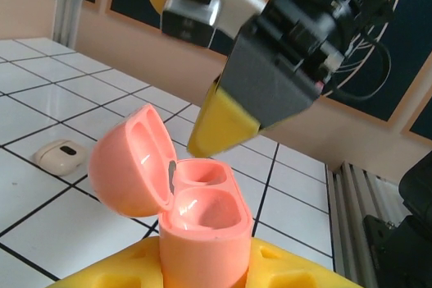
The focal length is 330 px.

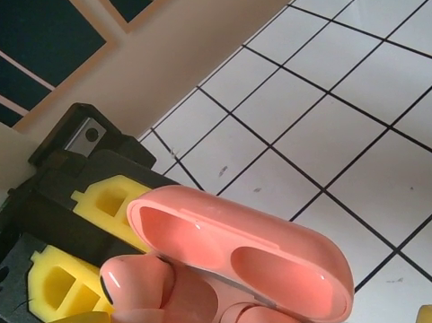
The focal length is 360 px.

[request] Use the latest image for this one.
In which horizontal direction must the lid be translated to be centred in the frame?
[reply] left
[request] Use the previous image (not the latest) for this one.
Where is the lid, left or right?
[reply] left
